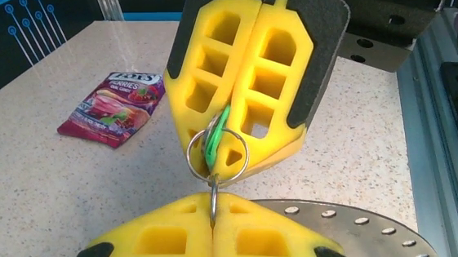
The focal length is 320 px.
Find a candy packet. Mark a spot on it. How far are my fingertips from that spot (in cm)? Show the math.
Where the fingertips would meet: pixel (213, 211), depth ≈ 9.3 cm
Candy packet: pixel (121, 105), depth ≈ 47.6 cm
Ahead = object depth - fingertip depth = 47.6 - 9.3 = 38.3 cm
Right of the fingertips ≈ -13.2 cm
Down from the fingertips ≈ -1.8 cm
Total distance = √(ahead² + right² + down²) = √(38.3² + (-13.2)² + (-1.8)²) = 40.6 cm
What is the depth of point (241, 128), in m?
0.104
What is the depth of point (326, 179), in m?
0.341
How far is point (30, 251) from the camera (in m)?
0.330
